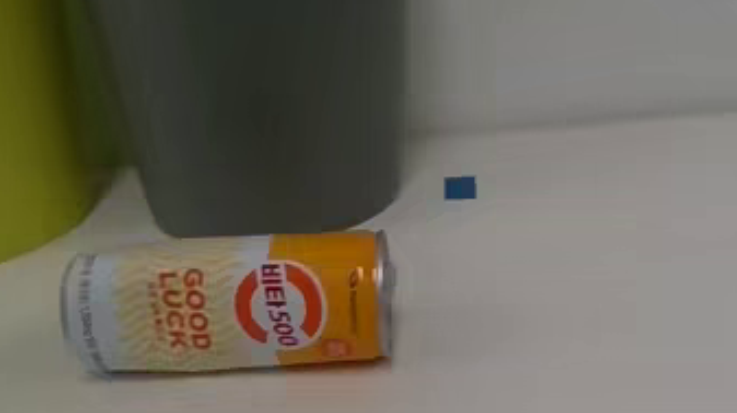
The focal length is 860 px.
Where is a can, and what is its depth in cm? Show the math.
Position in the image: (250, 300)
Edges: (61, 311), (391, 296)
Size in the image = √((391 - 61)² + (311 - 296)²) = 330 px
Actual size ≈ 13.3 cm
Distance = focal length × actual size / size in the image = 860 × 13.3 / 330 = 34.7 cm
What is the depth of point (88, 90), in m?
0.586
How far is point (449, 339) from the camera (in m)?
0.369
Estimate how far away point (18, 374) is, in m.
0.384
